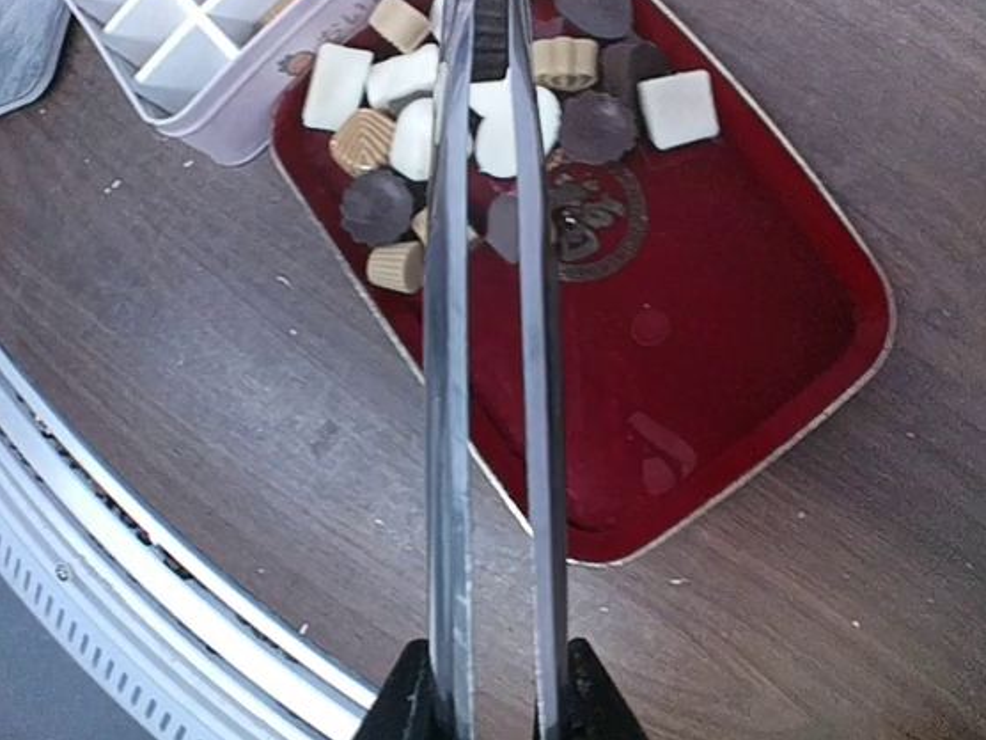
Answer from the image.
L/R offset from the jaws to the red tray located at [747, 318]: 10 centimeters right
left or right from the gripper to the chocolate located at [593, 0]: Right
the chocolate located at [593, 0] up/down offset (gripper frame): 13 centimeters up
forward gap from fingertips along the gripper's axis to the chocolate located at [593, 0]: 19 centimeters
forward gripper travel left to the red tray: 15 centimeters
